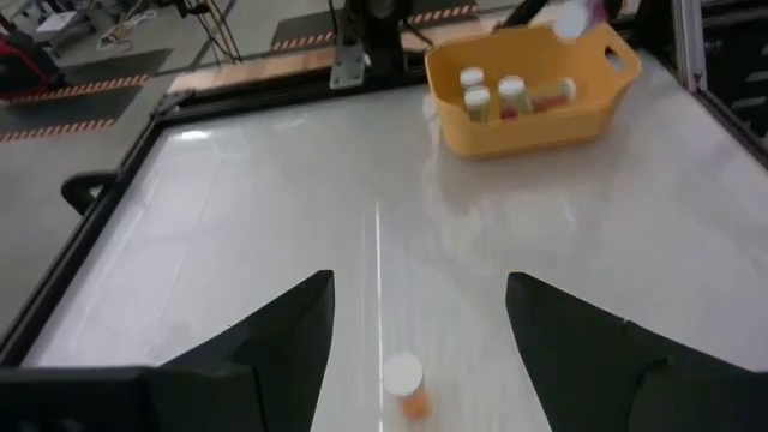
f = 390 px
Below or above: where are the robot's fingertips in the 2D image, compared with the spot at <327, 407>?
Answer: above
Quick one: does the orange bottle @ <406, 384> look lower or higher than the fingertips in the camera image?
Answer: lower
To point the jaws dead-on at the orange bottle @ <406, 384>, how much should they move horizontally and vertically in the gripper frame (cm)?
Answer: 0.1 centimetres to the right, 12.0 centimetres down
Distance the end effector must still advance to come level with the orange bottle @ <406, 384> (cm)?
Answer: 9.2 centimetres
